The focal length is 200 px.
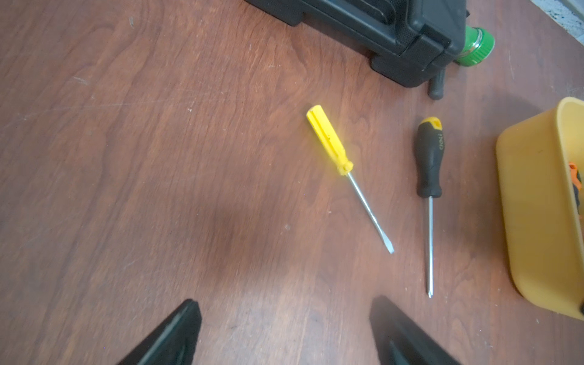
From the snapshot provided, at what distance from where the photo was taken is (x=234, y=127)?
7.40 inches

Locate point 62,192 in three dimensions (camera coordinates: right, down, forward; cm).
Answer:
(-16.1, 0.4, 14.5)

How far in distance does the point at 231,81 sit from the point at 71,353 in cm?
22.4

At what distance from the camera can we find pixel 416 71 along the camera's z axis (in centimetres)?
23.1

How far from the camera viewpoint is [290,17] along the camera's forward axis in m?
0.214

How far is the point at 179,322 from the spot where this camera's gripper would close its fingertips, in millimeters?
45

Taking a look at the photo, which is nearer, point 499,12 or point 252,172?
point 252,172

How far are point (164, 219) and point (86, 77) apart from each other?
0.400 feet

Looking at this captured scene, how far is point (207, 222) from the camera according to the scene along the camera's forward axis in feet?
0.555

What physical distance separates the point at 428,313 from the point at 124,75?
1.174ft

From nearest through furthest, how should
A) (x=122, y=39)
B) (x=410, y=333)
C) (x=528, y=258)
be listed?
1. (x=410, y=333)
2. (x=122, y=39)
3. (x=528, y=258)

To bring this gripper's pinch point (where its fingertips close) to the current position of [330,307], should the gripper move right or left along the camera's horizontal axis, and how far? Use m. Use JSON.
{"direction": "right", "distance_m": 0.039}

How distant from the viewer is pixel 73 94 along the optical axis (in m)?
0.157

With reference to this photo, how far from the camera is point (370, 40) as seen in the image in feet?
0.700

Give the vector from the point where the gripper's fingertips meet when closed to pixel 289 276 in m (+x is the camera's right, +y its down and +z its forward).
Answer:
(0.001, 0.024, 0.086)

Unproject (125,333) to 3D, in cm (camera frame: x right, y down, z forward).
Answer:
(-11.4, 9.6, 14.3)

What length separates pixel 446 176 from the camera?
0.254m

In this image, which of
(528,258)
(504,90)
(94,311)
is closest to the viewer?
(94,311)

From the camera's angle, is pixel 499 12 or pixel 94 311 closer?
pixel 94 311

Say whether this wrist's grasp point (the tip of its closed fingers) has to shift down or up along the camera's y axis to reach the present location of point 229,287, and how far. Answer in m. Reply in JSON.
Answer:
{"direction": "down", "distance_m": 0.026}

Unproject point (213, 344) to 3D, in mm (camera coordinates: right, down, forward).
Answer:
(-57, 114, 157)

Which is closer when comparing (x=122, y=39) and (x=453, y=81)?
(x=122, y=39)

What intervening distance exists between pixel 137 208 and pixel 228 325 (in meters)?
0.111

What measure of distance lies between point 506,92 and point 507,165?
0.125 meters

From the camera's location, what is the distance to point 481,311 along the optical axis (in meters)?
0.236

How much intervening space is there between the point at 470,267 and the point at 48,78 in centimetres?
43.9

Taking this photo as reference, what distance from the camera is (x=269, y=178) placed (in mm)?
190
